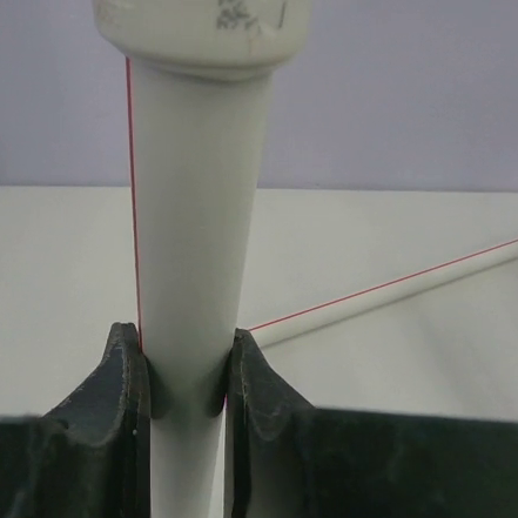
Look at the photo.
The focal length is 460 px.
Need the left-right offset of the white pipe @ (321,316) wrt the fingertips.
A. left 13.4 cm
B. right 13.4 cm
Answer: B
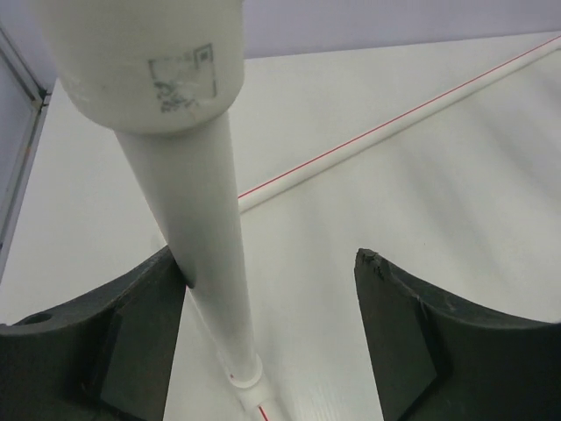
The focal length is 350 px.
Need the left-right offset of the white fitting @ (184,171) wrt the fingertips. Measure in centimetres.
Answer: Left 1.9 cm.
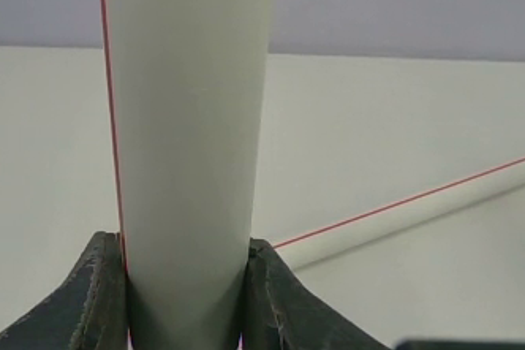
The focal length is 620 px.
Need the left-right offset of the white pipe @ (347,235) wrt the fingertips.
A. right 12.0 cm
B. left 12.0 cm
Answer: A
